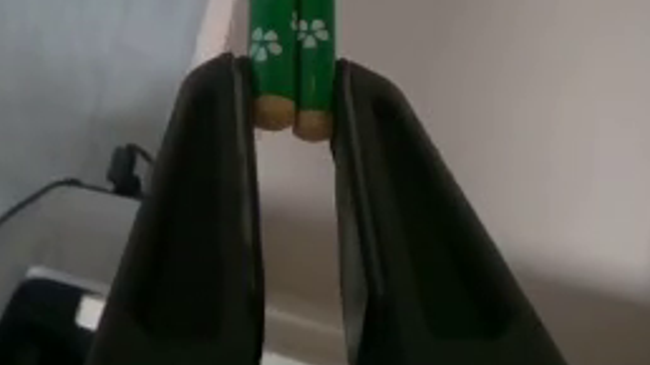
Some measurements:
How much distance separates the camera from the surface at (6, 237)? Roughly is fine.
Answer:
Around 0.85 meters.
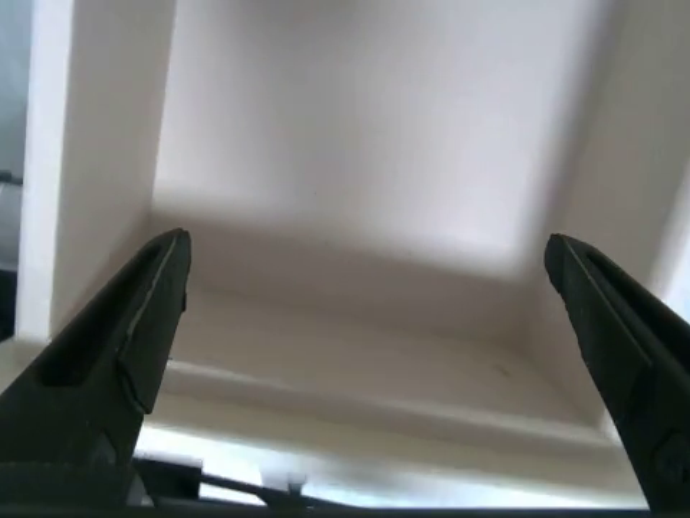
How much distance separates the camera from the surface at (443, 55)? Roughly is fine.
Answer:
Around 0.36 meters.
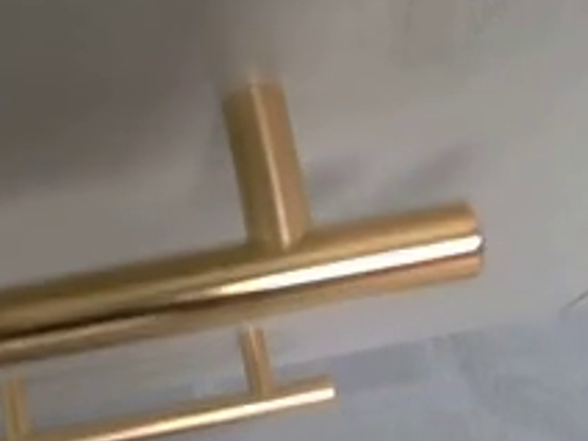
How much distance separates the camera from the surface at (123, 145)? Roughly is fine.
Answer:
Around 0.16 meters.
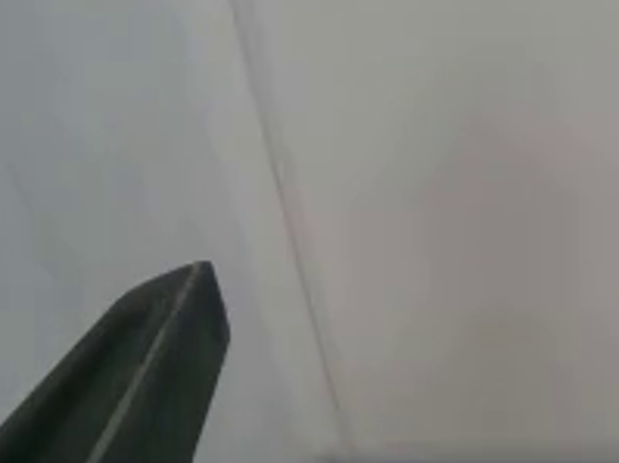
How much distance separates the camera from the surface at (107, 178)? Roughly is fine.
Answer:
Around 0.51 meters.
